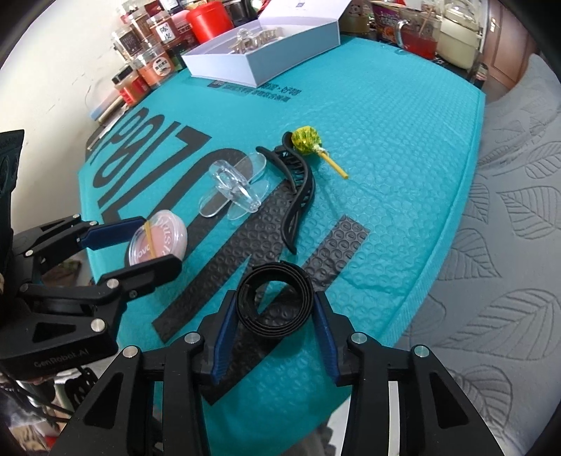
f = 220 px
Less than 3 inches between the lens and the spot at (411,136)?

no

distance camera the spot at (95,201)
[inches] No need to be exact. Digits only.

10

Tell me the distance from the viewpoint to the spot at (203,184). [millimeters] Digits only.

204

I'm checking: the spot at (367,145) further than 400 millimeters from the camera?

no

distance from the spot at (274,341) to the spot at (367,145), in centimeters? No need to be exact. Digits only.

19

